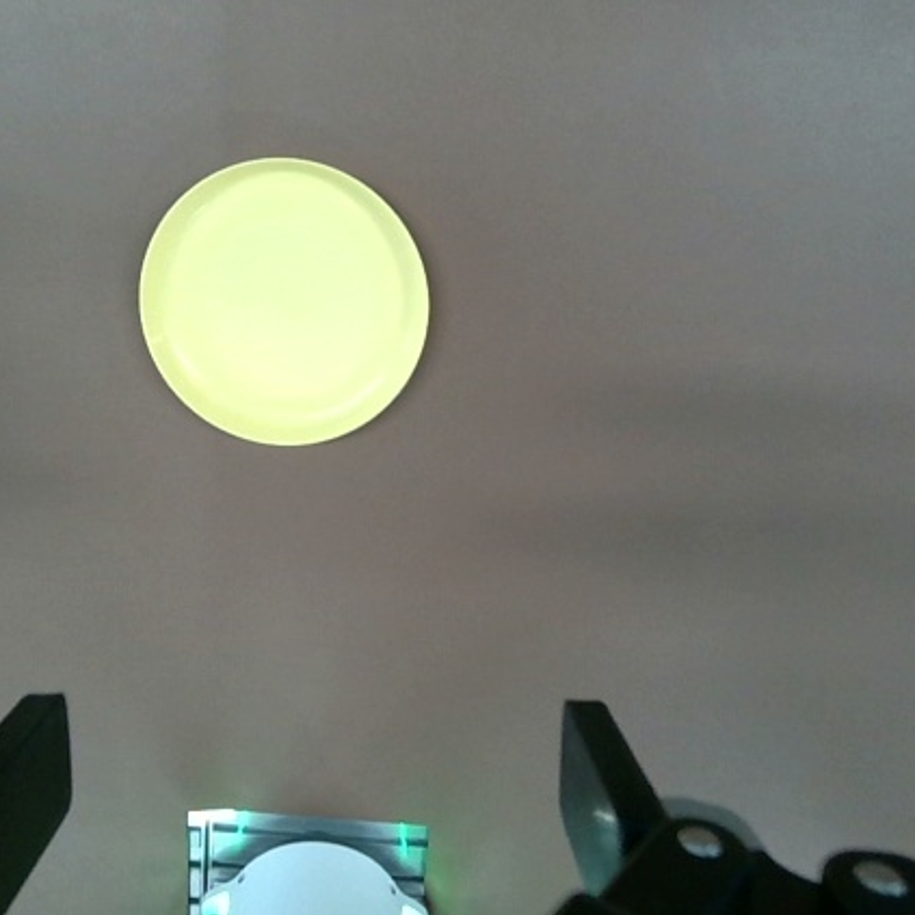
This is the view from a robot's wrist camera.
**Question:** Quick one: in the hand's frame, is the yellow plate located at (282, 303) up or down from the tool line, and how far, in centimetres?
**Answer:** It's 8.8 cm up.

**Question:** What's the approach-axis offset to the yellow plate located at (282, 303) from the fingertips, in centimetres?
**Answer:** Around 39.9 cm to go.

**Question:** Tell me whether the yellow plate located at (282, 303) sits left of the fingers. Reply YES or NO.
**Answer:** YES

